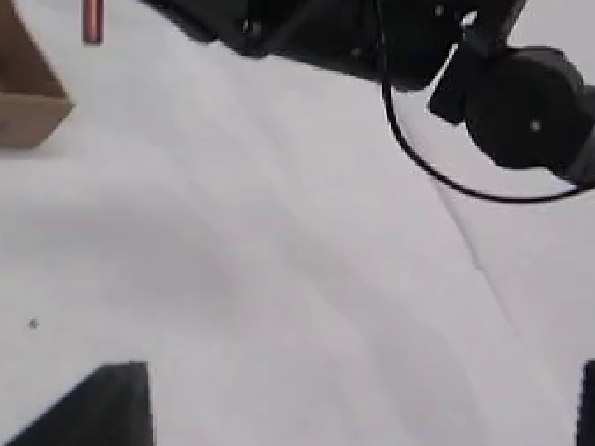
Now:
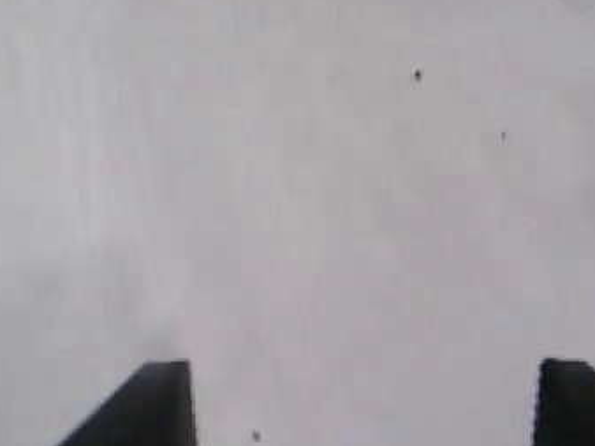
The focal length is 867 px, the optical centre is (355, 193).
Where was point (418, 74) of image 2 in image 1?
[32, 324]
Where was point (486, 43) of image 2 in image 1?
[106, 267]
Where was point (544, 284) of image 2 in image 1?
out of view
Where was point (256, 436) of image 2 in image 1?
out of view
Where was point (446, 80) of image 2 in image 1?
[63, 315]
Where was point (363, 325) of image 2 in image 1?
out of view
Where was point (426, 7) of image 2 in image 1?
[38, 246]
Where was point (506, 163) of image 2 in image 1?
hidden
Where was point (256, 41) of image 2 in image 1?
out of view
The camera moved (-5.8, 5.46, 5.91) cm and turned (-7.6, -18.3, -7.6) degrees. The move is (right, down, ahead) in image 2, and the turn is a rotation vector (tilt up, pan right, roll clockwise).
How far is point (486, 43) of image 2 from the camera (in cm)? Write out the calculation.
Match in image 1: (106, 267)
Lens distortion: small
Without the rotation = (106, 267) rotated by (7.6, 18.3, 7.6) degrees = (389, 136)
Disparity in x = 389 − 486 = -97 px
Pixels from centre = 389 − 355 = 34 px
Depth = (focal length × move right − pixels from centre × move ahead) ÷ disparity = (867 × (-5.8) − 34 × 5.91) ÷ (-97) = (-5028.6 − 200.94) ÷ (-97) = -5229.54 ÷ (-97) = 53.9 cm
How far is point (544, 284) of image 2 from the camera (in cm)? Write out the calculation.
Match in image 1: out of view, so can't triangulate
Estimated depth ≈ 48.3 cm
